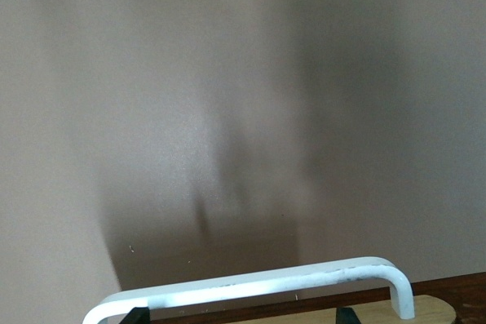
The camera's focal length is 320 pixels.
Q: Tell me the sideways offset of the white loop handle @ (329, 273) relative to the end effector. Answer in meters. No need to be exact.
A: About 0.04 meters to the right, I think.
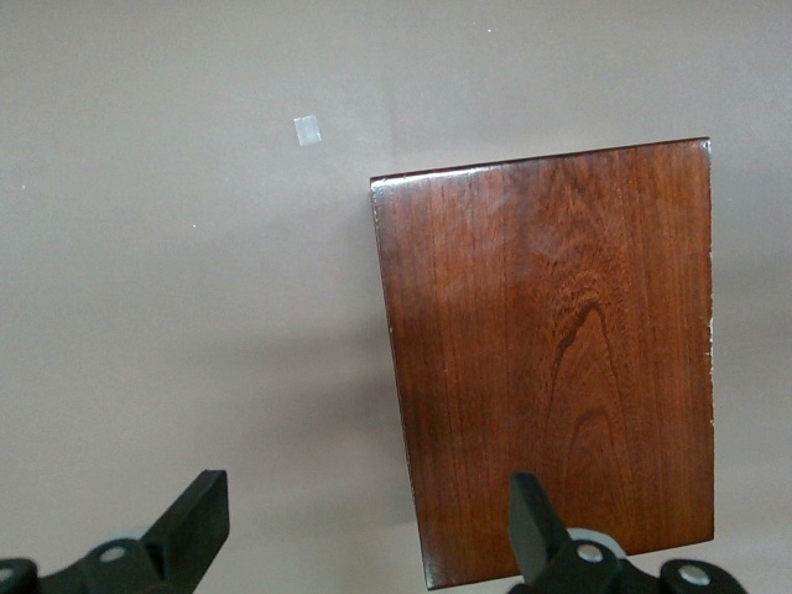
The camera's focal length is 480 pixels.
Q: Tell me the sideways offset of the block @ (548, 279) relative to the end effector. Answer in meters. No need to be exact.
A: About 0.12 meters to the right, I think.
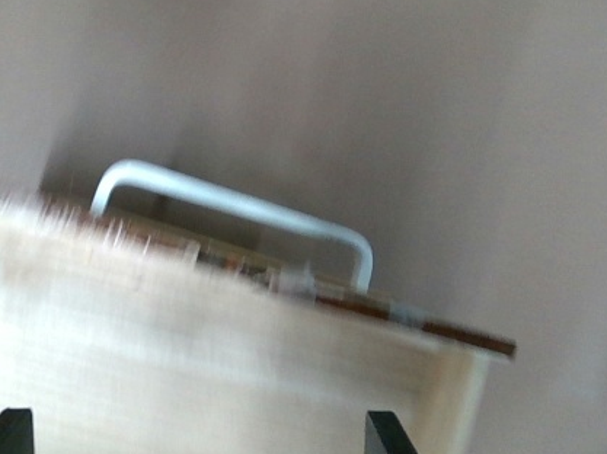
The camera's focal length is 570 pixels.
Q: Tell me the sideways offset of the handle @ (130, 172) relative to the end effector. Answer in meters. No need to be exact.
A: About 0.07 meters to the left, I think.
